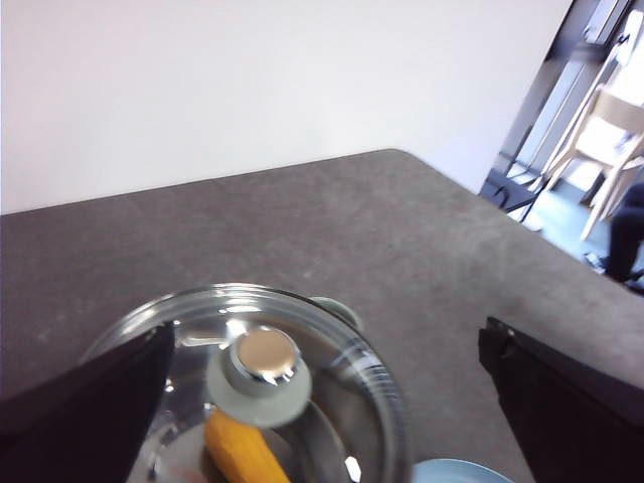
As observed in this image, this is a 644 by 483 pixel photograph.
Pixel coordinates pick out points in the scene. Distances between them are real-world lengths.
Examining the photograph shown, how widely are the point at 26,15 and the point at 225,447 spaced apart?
504 millimetres

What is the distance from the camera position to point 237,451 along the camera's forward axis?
0.365m

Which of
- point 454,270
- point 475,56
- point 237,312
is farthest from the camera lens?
point 475,56

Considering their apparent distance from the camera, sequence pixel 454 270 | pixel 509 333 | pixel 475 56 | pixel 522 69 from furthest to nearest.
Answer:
pixel 522 69 → pixel 475 56 → pixel 454 270 → pixel 509 333

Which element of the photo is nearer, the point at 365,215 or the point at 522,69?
the point at 365,215

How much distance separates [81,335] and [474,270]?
0.599m

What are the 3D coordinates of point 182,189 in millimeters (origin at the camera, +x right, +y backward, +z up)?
(-244, -761, 87)

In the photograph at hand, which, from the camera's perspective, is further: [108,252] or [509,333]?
[108,252]

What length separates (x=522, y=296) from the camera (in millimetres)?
764

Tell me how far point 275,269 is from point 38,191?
1.113 ft

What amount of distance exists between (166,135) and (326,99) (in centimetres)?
32.7

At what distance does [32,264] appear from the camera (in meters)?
0.556

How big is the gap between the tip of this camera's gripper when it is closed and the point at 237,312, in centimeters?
29.2

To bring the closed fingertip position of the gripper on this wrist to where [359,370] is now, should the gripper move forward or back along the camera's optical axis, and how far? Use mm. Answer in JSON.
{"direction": "forward", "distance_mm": 264}

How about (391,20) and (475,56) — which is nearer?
(391,20)

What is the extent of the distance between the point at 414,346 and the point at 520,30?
3.443 feet

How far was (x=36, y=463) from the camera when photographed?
0.078 meters

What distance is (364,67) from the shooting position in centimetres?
91.1

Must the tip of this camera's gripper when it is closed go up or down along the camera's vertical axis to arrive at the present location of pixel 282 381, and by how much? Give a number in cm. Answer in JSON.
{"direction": "down", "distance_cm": 6.3}

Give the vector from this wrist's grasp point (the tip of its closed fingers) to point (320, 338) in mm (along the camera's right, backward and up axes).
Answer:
(-8, -284, -61)

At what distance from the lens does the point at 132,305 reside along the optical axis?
0.543 metres

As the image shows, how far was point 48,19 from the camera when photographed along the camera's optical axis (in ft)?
1.704

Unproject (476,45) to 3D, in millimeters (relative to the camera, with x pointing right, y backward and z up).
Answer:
(365, -1141, 488)

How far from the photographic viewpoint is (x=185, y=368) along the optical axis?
0.390 meters

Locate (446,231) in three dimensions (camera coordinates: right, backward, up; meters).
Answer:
(0.222, -0.870, 0.019)

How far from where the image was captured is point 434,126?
1.230 meters

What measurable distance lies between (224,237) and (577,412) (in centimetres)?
63.2
